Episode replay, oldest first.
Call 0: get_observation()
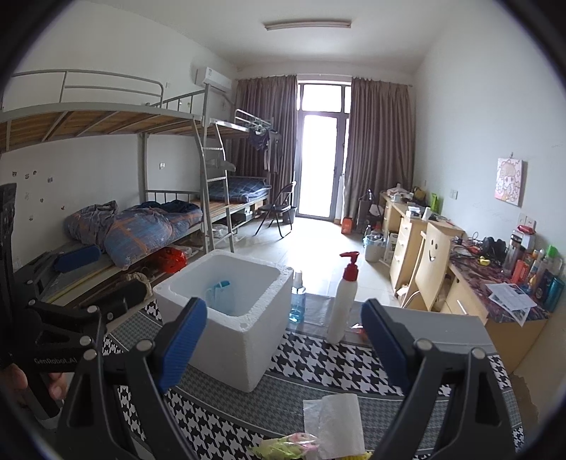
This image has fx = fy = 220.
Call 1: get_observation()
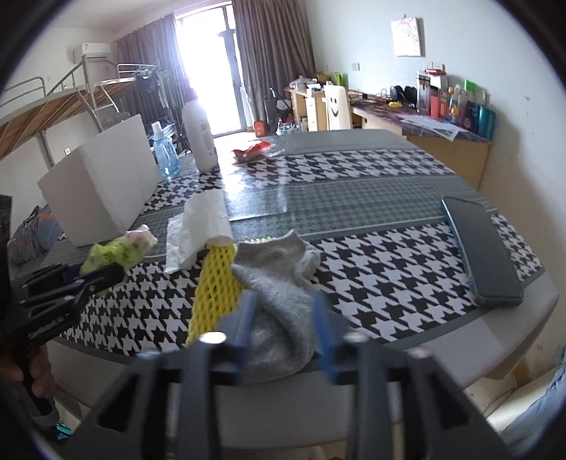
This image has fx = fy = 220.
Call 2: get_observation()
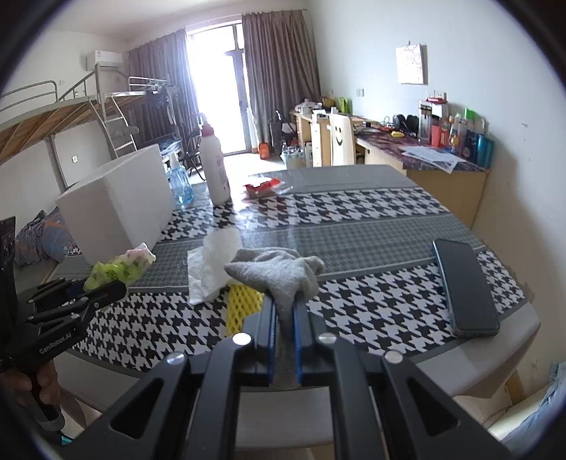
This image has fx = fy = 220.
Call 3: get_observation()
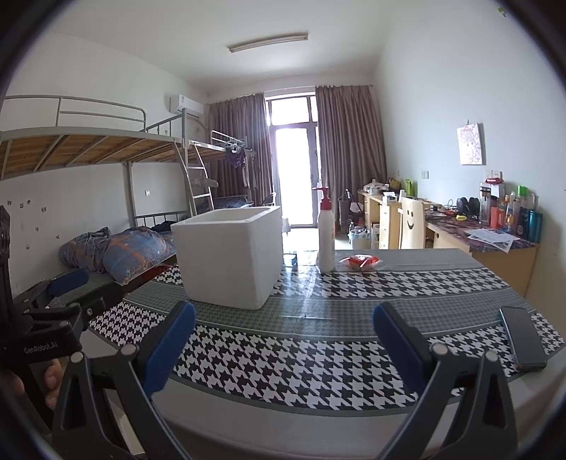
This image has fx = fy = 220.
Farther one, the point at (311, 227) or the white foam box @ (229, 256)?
the point at (311, 227)
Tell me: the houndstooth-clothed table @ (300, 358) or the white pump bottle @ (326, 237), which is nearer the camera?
the houndstooth-clothed table
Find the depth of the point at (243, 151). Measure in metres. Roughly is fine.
approx. 3.0 m
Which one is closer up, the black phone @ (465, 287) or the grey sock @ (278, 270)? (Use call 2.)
the grey sock
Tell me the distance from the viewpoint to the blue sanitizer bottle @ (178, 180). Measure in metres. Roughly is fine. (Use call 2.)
approx. 0.4 m
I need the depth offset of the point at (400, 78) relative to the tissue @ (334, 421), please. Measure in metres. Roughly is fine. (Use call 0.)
approx. 2.4 m
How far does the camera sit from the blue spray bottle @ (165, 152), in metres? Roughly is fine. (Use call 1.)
approx. 0.4 m
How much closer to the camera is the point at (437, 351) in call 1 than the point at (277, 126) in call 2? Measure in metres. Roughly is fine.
2.9 m
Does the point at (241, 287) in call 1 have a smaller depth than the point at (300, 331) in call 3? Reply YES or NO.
YES
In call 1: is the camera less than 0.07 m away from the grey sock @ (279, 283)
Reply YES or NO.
NO
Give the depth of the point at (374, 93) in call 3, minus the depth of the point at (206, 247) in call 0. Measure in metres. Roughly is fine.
0.9 m
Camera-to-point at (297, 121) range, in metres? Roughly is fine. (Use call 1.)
approx. 2.5 m
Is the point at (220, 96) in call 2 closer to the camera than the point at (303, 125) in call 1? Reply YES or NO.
NO
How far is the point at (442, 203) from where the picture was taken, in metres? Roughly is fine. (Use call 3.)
approx. 1.6 m
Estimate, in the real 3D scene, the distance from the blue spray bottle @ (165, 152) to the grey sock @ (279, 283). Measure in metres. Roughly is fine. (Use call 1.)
approx. 0.4 m
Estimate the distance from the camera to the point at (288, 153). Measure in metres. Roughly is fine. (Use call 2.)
approx. 2.5 m
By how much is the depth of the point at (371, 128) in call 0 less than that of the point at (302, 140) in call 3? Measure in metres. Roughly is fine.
0.7 m
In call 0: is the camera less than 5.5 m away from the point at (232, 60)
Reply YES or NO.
YES
